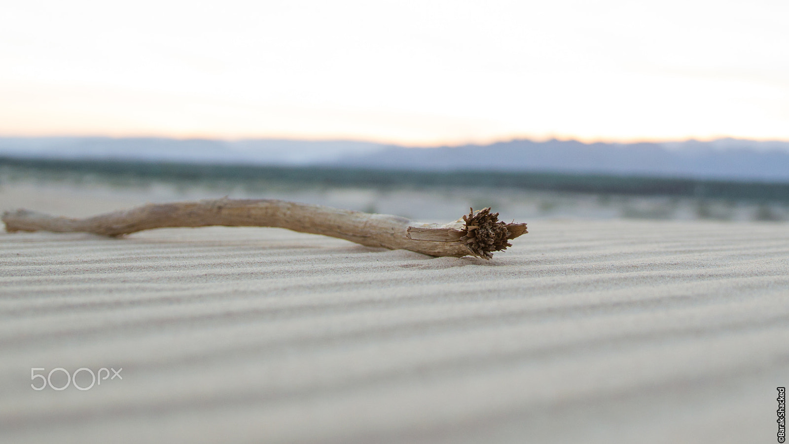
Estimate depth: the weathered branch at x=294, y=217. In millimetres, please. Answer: Around 621mm
